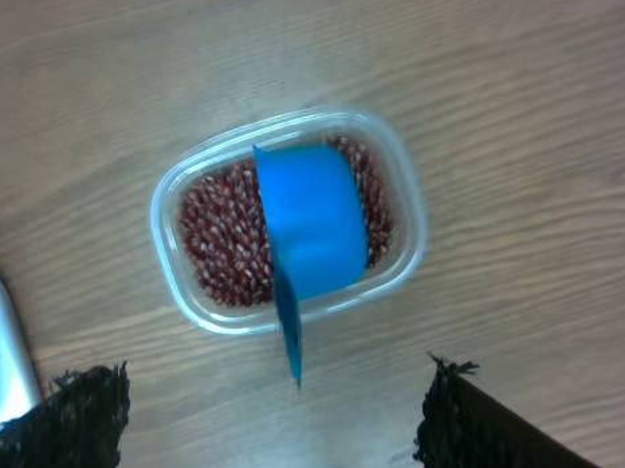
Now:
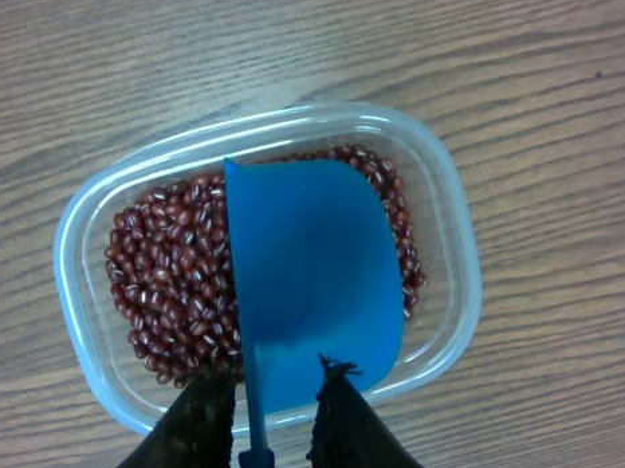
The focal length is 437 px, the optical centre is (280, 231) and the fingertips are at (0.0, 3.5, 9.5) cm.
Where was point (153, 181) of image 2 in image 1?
[204, 169]
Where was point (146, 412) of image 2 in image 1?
[212, 321]
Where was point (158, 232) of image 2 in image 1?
[210, 202]
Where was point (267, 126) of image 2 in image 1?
[278, 126]
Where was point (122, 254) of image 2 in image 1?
[187, 218]
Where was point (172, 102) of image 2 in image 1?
[210, 114]
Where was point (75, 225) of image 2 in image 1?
[159, 198]
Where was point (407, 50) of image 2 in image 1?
[377, 65]
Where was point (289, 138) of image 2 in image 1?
[295, 133]
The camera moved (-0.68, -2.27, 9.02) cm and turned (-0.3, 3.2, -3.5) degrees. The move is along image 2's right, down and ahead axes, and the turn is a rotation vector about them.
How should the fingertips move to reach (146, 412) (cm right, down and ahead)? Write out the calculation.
In image 1: (212, 321)
Lens distortion: small
With the camera's turn undone = (212, 321) rotated by (0.3, -3.2, 3.5) degrees = (181, 314)
Parallax in y = 314 - 412 = -98 px
Pixels from centre = 314 - 231 = 83 px
Depth = (focal length × move down - pixels from centre × move ahead) / parallax = (437 × (-2.27) - 83 × 9.02) / (-98) = (-991.99 - 748.66) / (-98) = -1740.65 / (-98) = 17.8 cm
Right of the camera = (x - centre x) × depth / focal length = (146 - 280) × 17.8 / 437 = -5.5 cm
Down from the camera = (y - centre y) × depth / focal length = (412 - 231) × 17.8 / 437 = 7.4 cm
From the fingertips = (right, down, depth) - fingertips = (-5.5, 7.4, 17.8) - (0.0, 3.5, 9.5) = (-5.5, 3.9, 8.3) cm
Between the fingers? no
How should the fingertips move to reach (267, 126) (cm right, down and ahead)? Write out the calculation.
In image 1: (278, 126)
Lens distortion: small
With the camera's turn undone = (278, 126) rotated by (0.3, -3.2, 3.5) degrees = (260, 123)
Parallax in x = 260 - 267 = -7 px, too small to triangulate
Depth ≈ 16.3 cm
Right of the camera = (x - centre x) × depth / focal length = (267 - 280) × 16.3 / 437 = -0.5 cm
Down from the camera = (y - centre y) × depth / focal length = (126 - 231) × 16.3 / 437 = -3.9 cm
From the fingertips = (right, down, depth) - fingertips = (-0.5, -3.9, 16.3) - (0.0, 3.5, 9.5) = (-0.5, -7.4, 6.8) cm
Between the fingers? no
